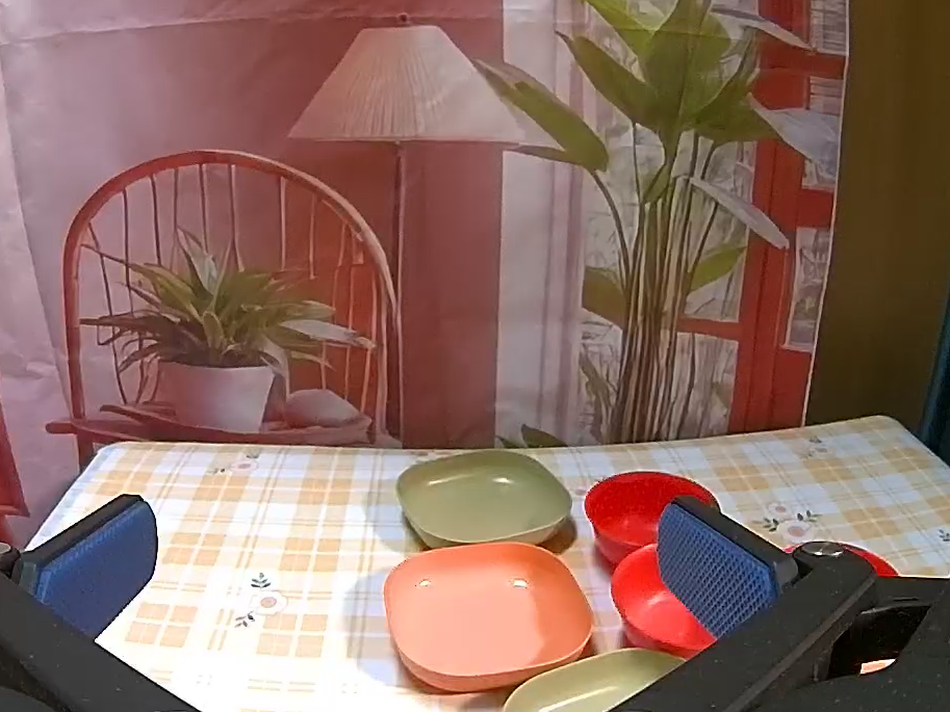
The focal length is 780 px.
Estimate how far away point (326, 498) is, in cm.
75.6
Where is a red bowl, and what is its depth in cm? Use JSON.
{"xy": [624, 505], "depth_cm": 66.8}
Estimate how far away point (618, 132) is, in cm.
79.8
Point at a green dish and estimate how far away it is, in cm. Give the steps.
Position in the image: (473, 496)
Endpoints: (399, 500), (569, 495)
Size in the image = sqrt((569 - 399)^2 + (500 - 495)^2) = 170 px
True size ≈ 16.0 cm
Distance = focal length * true size / size in the image = 780 * 16.0 / 170 = 73.4 cm
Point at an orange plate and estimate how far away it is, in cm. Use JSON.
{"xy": [480, 617], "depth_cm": 57.6}
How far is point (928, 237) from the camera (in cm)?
86.1
